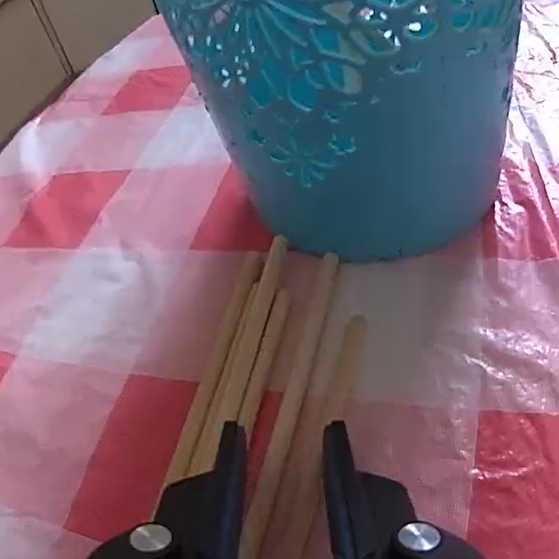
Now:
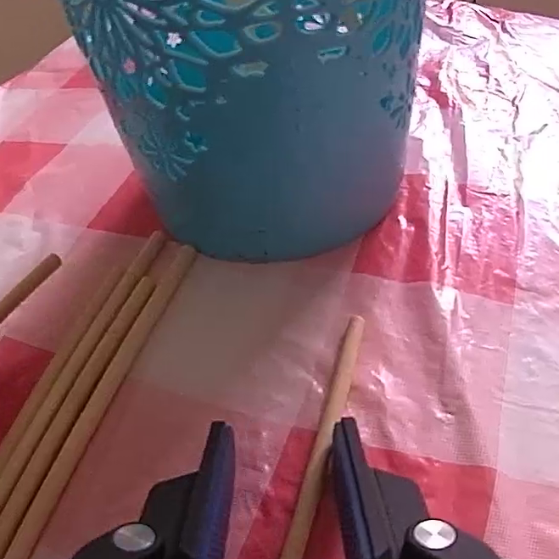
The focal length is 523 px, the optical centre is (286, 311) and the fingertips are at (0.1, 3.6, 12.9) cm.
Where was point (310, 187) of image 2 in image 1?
[444, 181]
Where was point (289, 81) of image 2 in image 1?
[440, 77]
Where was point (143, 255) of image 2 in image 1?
[271, 269]
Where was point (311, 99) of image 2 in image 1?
[454, 94]
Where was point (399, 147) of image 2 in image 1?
[505, 134]
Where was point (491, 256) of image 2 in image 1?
out of view
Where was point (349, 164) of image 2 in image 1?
[473, 155]
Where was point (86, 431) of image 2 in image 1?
[280, 452]
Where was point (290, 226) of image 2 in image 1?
[422, 220]
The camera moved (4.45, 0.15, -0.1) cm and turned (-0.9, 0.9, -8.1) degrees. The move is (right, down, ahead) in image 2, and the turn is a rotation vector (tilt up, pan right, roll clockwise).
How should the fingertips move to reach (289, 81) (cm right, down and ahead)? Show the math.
Same point in image 1: (440, 77)
Lens distortion: too large to triangulate
Estimated depth ≈ 12.1 cm
Right of the camera ≈ 0.1 cm
Down from the camera ≈ -5.7 cm
From the fingertips = (right, down, depth) − fingertips = (0.1, -5.7, 12.1) − (0.1, 3.6, 12.9) = (0.0, -9.3, -0.8) cm
Would the fingertips close on that exact spot? no
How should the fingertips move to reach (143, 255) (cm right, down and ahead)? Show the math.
Same point in image 1: (271, 269)
Lens distortion: small
Without the rotation = (271, 269) rotated by (0.9, -0.9, 8.1) degrees = (269, 258)
Shift in x = 269 − 143 = 126 px
Pixels from centre = 269 − 286 = -17 px
Depth = (focal length × move right − pixels from centre × move ahead) / shift = (523 × 4.45 − (-17) × (-0.1)) / 126 = (2327.35 − 1.7) / 126 = 2325.65 / 126 = 18.5 cm
Right of the camera = (x − centre x) × depth / focal length = (143 − 286) × 18.5 / 523 = -5.1 cm
Down from the camera = (y − centre y) × depth / focal length = (255 − 311) × 18.5 / 523 = -2.0 cm
From the fingertips = (right, down, depth) − fingertips = (-5.1, -2.0, 18.5) − (0.1, 3.6, 12.9) = (-5.2, -5.6, 5.6) cm
Would the fingertips close on that exact spot? no
